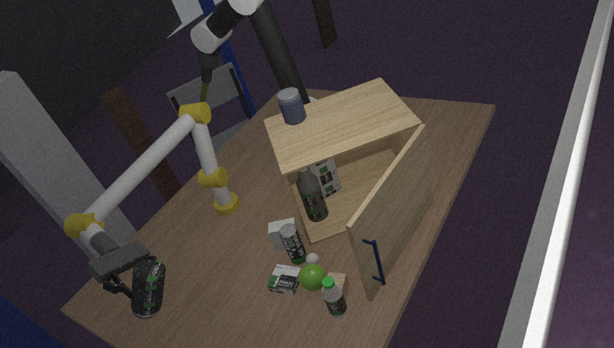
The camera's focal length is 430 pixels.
[request] What's the distance to the bottle at (x=311, y=196) from the camera position? (in feet) Leave out the unit.
[reply] 4.3
[request] How far do you reckon the ball at (x=312, y=259) is from point (x=152, y=288)? (in feet) Leave out the unit.
[reply] 1.4
[request] Please report the distance between the lens and the jar at (x=148, y=288). (in feet) Leave out the unit.
[reply] 3.5
[request] What depth does the camera see the ball at (x=312, y=259) at? (in feet) Leave out the unit.
[reply] 4.1
